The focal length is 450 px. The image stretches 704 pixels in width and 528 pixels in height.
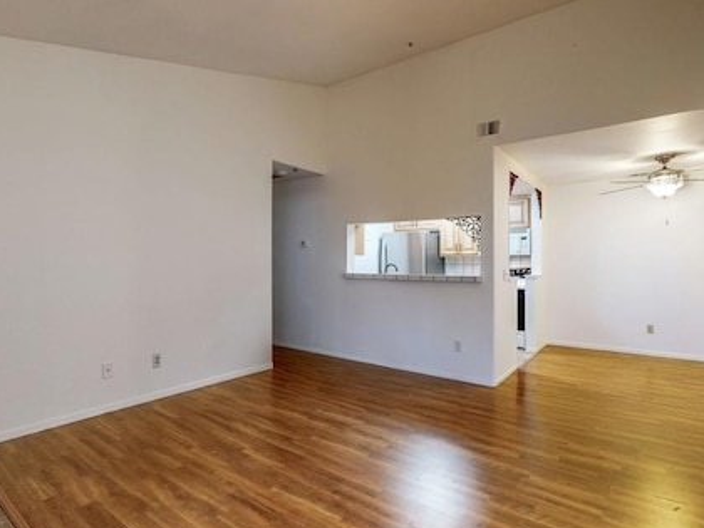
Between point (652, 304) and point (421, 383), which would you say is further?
point (652, 304)

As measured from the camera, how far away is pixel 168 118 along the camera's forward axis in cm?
399

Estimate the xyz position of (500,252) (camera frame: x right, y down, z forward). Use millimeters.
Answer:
(1416, -114, 4366)

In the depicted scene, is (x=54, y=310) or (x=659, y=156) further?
(x=659, y=156)

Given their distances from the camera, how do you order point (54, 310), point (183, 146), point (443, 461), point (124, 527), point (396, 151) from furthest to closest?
point (396, 151), point (183, 146), point (54, 310), point (443, 461), point (124, 527)

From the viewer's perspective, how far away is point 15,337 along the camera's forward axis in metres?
3.17

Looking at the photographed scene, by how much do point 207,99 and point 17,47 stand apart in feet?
4.92

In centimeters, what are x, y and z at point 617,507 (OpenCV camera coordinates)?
(132, 121, 229)

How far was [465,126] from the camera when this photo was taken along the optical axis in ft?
14.4

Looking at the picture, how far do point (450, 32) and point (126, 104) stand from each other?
2902 millimetres

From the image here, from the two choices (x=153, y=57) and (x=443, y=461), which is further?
(x=153, y=57)

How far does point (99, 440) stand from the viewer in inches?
121

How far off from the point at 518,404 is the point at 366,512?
2.06 metres

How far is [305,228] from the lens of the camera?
582cm

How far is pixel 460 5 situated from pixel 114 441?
13.5 ft

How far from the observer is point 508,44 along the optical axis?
4050 mm

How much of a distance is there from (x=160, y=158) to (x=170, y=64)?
86 centimetres

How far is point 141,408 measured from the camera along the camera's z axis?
3705 mm

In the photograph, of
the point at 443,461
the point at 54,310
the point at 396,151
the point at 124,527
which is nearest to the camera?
the point at 124,527

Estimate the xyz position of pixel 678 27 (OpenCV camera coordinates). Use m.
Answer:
(2.30, -1.67, 3.24)

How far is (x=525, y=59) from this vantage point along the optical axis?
3.95m

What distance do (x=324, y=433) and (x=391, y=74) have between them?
3714 millimetres

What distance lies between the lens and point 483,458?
2.82 metres
